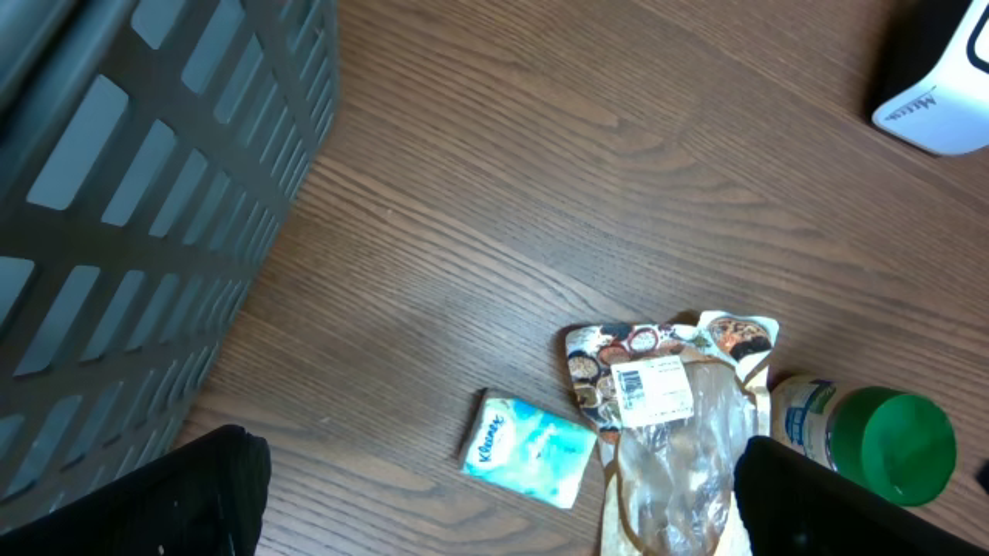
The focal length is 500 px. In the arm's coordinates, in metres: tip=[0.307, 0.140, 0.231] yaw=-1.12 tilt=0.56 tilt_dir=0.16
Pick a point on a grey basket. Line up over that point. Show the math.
Grey basket: at (170, 94)
Spot straight below the gripper: (429, 359)
Error right in the picture ~ -0.076 m
Error up in the picture ~ 0.081 m
Picture right, in the arm's axes = (cos(yaw), sin(yaw)) = (cos(-1.12), sin(-1.12)) = (0.436, -0.900)
Picture up, in the arm's axes = (-sin(yaw), cos(yaw)) = (0.900, 0.436)
Move = error right * picture right + error up * picture up = -0.076 * (0.436, -0.900) + 0.081 * (0.900, 0.436) = (0.040, 0.104) m
New position = tip + move = (0.307, 0.140) + (0.040, 0.104) = (0.347, 0.244) m
Length of the move = sqrt(0.040**2 + 0.104**2) = 0.111 m
Lined up already (within 0.02 m)? 0.111 >= 0.02, so no
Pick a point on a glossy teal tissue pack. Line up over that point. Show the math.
Glossy teal tissue pack: at (527, 448)
Spot straight below the gripper: (429, 359)
Error right in the picture ~ 0.060 m
Error up in the picture ~ -0.053 m
Picture right, in the arm's axes = (cos(yaw), sin(yaw)) = (cos(-1.12), sin(-1.12)) = (0.436, -0.900)
Picture up, in the arm's axes = (-sin(yaw), cos(yaw)) = (0.900, 0.436)
Move = error right * picture right + error up * picture up = 0.060 * (0.436, -0.900) + (-0.053) * (0.900, 0.436) = (-0.022, -0.077) m
New position = tip + move = (0.307, 0.140) + (-0.022, -0.077) = (0.285, 0.063) m
Length of the move = sqrt((-0.022)**2 + (-0.077)**2) = 0.080 m
Lined up already (within 0.02 m)? 0.080 >= 0.02, so no
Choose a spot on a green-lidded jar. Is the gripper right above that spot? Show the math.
Green-lidded jar: at (873, 431)
Spot straight below the gripper: (429, 359)
Error right in the picture ~ 0.252 m
Error up in the picture ~ -0.037 m
Picture right, in the arm's axes = (cos(yaw), sin(yaw)) = (cos(-1.12), sin(-1.12)) = (0.436, -0.900)
Picture up, in the arm's axes = (-sin(yaw), cos(yaw)) = (0.900, 0.436)
Move = error right * picture right + error up * picture up = 0.252 * (0.436, -0.900) + (-0.037) * (0.900, 0.436) = (0.077, -0.243) m
New position = tip + move = (0.307, 0.140) + (0.077, -0.243) = (0.384, -0.103) m
Length of the move = sqrt(0.077**2 + (-0.243)**2) = 0.255 m
Lined up (within 0.02 m)? 0.255 >= 0.02, so no
